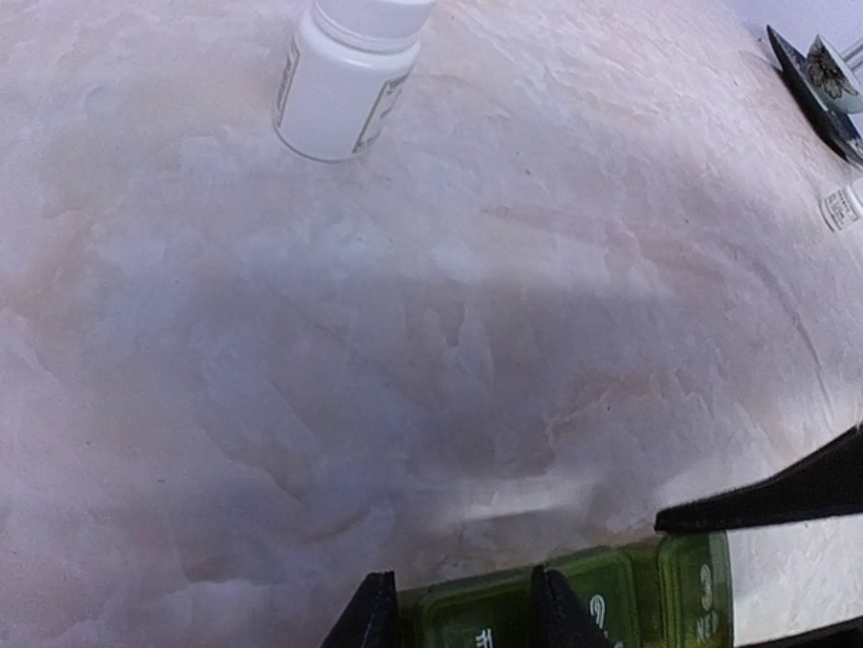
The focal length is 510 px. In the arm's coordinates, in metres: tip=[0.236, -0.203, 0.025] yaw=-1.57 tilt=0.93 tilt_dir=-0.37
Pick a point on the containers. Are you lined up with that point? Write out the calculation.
Containers: pixel (485, 634)
Going straight down, the gripper lands at: (464, 593)
Offset right in the image ≈ 0.002 m
Offset up in the image ≈ -0.008 m
Image right, in the arm's axes = (cos(yaw), sin(yaw)) = (cos(-1.57), sin(-1.57)) = (0.001, -1.000)
Image up, in the arm's axes = (-sin(yaw), cos(yaw)) = (1.000, 0.001)
Move = offset right × image right + offset up × image up = 0.002 × (0.001, -1.000) + (-0.008) × (1.000, 0.001) = (-0.008, -0.002) m
Target = tip + move = (0.236, -0.203) + (-0.008, -0.002) = (0.228, -0.205) m
Length of the move = √((-0.008)² + (-0.002)²) = 0.008 m
Lined up (within 0.02 m)? 0.008 < 0.02, so yes
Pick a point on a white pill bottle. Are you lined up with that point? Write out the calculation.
White pill bottle: pixel (350, 79)
Going straight down, the gripper lands at: (464, 593)
Offset right in the image ≈ -0.035 m
Offset up in the image ≈ 0.114 m
Image right, in the arm's axes = (cos(yaw), sin(yaw)) = (cos(-1.57), sin(-1.57)) = (0.001, -1.000)
Image up, in the arm's axes = (-sin(yaw), cos(yaw)) = (1.000, 0.001)
Move = offset right × image right + offset up × image up = -0.035 × (0.001, -1.000) + 0.114 × (1.000, 0.001) = (0.114, 0.035) m
Target = tip + move = (0.236, -0.203) + (0.114, 0.035) = (0.350, -0.168) m
Length of the move = √(0.114² + 0.035²) = 0.119 m
Lined up (within 0.02 m)? 0.119 ≥ 0.02, so no
